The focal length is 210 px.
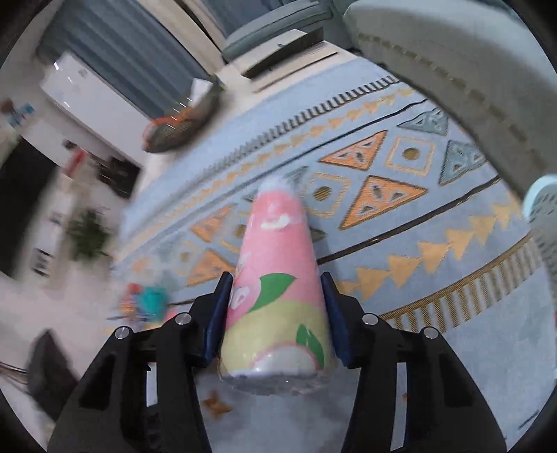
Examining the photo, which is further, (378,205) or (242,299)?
(378,205)

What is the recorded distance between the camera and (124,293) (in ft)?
1.133

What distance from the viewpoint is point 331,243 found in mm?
180

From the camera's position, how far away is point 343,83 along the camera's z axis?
0.881 ft

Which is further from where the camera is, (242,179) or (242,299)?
(242,179)

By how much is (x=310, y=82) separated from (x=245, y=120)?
139 millimetres

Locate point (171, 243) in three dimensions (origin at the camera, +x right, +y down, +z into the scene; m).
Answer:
(-0.169, 0.026, 0.311)

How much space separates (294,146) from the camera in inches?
10.12

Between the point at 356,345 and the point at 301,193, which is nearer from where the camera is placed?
the point at 356,345

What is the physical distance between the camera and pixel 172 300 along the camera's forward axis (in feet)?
0.837

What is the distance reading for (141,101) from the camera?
1745 millimetres

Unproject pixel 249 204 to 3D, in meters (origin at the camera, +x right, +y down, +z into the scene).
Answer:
(-0.034, -0.026, 0.252)

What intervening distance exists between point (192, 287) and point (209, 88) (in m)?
0.401

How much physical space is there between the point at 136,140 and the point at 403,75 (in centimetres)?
229.2

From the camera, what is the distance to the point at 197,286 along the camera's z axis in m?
0.240

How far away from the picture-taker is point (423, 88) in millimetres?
569

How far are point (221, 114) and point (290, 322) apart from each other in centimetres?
49.3
